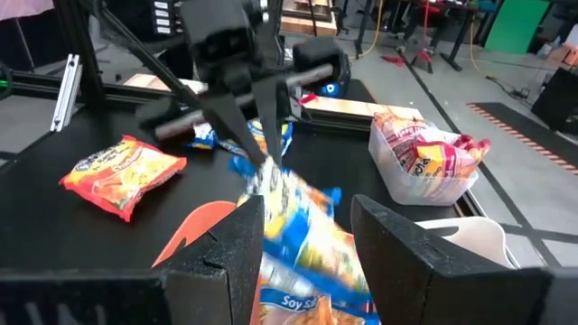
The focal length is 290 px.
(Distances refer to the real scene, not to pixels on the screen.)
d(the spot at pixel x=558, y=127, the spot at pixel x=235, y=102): 138.5 in
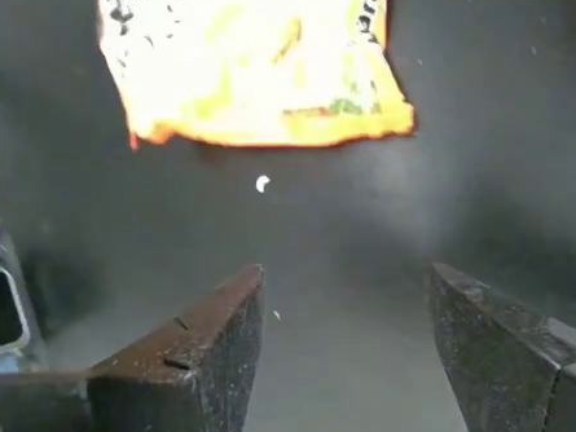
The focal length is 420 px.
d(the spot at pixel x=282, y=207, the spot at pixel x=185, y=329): 4.1 in
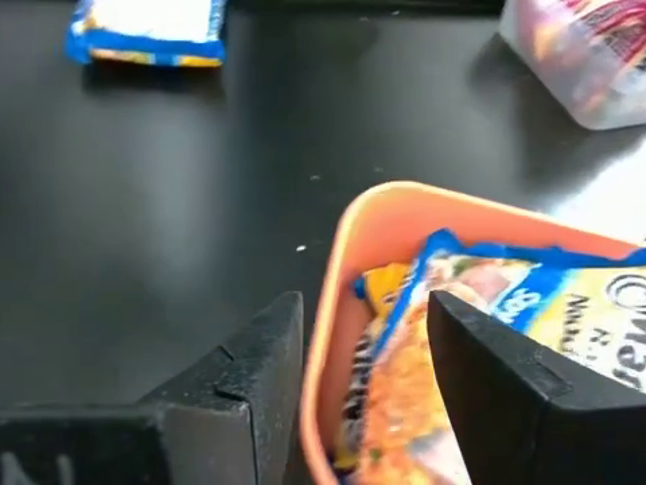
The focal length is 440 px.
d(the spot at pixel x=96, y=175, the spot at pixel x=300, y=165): 5.2 in
